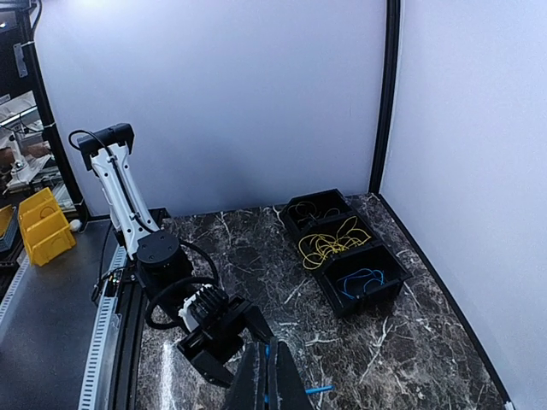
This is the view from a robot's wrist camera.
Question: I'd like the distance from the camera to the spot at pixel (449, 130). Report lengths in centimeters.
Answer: 57.0 centimeters

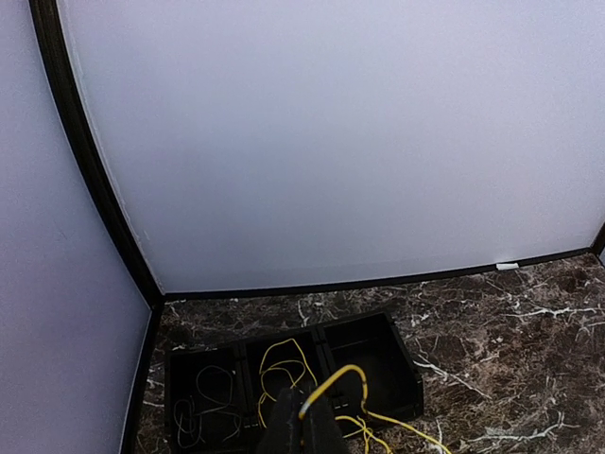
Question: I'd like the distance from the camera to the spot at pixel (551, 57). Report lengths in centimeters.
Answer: 37.3 centimeters

